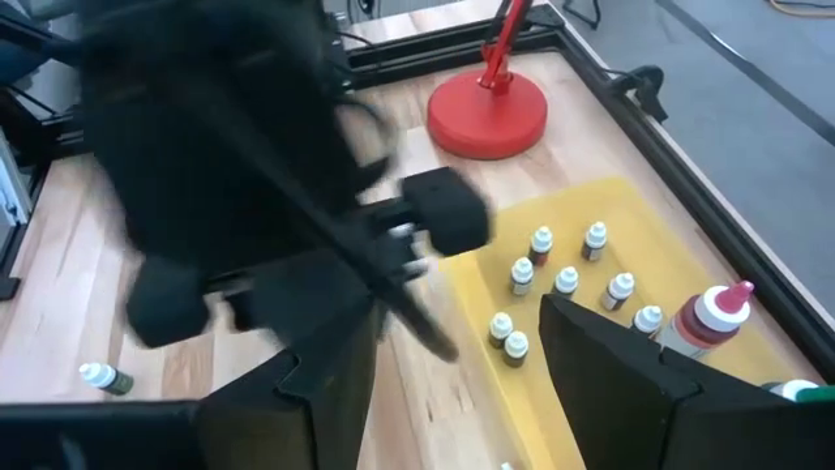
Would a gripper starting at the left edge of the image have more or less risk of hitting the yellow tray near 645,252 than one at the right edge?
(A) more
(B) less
(B)
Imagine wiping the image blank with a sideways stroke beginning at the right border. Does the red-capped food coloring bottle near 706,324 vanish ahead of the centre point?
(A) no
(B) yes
(B)
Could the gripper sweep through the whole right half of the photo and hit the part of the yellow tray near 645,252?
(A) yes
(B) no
(A)
